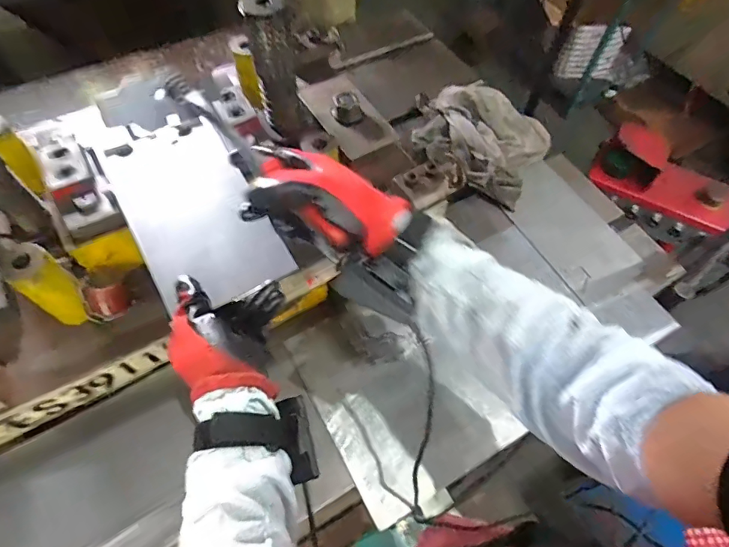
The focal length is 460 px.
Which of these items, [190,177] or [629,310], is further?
[629,310]

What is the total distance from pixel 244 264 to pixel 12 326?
0.257m

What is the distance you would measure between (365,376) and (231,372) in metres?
0.279

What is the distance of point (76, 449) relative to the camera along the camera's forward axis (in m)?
0.465

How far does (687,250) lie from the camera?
116.7cm

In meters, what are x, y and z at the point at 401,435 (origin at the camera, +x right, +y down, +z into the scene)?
(0.050, 0.210, 0.591)

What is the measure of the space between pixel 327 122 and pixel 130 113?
0.267 metres

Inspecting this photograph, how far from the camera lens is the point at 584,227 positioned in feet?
2.382

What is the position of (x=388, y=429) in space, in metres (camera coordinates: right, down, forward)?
(0.031, 0.194, 0.564)

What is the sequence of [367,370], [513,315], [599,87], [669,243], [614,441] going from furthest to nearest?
[599,87] > [669,243] > [367,370] > [513,315] > [614,441]

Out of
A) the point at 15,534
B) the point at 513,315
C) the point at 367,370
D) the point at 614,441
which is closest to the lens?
the point at 614,441

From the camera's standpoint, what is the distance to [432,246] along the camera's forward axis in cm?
36.5

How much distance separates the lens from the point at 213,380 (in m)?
0.351

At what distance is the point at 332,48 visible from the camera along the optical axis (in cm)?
70.0

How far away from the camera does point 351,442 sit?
55.6cm

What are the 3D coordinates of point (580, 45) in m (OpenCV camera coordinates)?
(0.957, -1.004, 1.975)

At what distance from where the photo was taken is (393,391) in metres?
0.599

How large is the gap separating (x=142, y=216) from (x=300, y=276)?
178 mm

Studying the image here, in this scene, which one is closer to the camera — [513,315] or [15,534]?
[513,315]

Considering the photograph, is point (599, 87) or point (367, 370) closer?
point (367, 370)

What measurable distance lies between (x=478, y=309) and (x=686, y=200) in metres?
1.030

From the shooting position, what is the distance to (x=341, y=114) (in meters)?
0.615

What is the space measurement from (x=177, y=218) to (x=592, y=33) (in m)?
2.115
